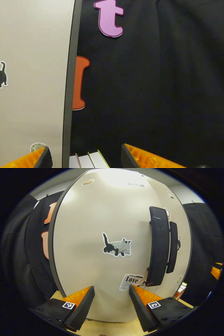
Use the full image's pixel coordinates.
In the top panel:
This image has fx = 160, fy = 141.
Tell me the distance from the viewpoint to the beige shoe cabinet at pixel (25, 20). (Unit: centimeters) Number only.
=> 24.7
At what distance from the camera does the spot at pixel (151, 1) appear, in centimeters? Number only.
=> 97.3
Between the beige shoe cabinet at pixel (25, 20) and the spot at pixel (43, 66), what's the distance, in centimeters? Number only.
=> 11.7
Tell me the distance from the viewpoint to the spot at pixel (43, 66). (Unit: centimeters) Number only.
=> 27.0
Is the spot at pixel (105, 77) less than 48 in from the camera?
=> Yep
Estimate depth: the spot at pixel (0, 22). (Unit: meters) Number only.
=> 0.223
